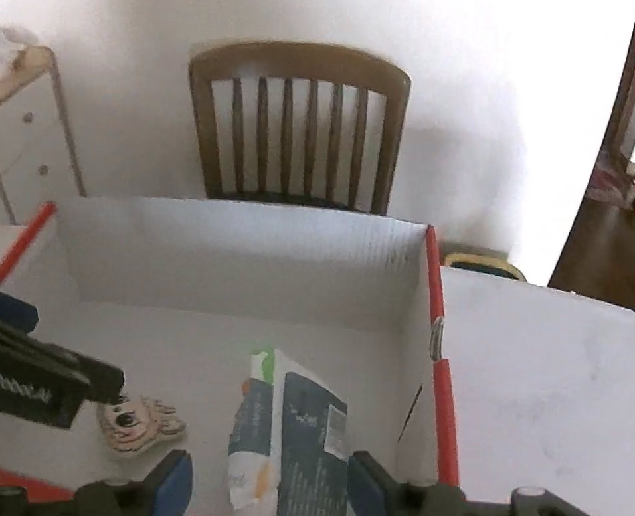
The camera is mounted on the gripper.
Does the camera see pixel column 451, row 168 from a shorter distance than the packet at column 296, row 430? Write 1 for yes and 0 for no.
0
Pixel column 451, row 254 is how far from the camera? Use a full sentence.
By my estimate, pixel column 451, row 254 is 121.3 centimetres from the camera.
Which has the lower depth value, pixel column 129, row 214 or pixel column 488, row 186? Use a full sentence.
Of pixel column 129, row 214 and pixel column 488, row 186, the camera is closer to pixel column 129, row 214.
